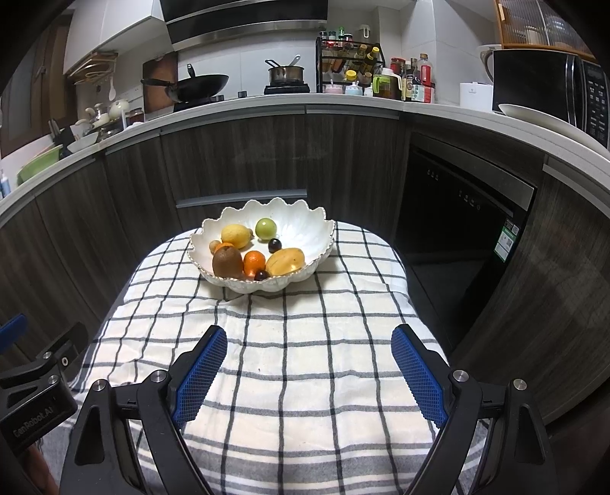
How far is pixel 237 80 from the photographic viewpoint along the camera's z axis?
1.02 m

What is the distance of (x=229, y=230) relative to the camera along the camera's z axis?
0.46 metres

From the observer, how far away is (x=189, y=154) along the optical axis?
0.79 meters

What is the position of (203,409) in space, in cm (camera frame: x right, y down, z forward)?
(-13.1, 18.3, 22.8)

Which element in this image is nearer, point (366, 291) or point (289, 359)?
point (289, 359)

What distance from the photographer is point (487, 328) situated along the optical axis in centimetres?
42.8

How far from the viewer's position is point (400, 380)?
261mm

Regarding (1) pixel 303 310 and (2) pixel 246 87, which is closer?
(1) pixel 303 310

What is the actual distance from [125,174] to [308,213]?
93.3 centimetres

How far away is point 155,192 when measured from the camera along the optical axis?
862 millimetres

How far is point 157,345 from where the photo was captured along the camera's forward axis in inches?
11.81

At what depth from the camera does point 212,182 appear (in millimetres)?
873

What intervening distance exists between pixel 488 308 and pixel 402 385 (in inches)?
14.11

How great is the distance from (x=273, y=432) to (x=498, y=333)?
504 mm

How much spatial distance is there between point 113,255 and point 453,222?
142.7 cm

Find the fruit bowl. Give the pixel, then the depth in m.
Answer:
[305,225], 0.517 m

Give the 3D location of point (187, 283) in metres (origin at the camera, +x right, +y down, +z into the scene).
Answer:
(-0.238, 0.043, 0.420)

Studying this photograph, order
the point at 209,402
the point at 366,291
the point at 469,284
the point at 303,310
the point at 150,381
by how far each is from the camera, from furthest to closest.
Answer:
the point at 469,284, the point at 366,291, the point at 303,310, the point at 209,402, the point at 150,381
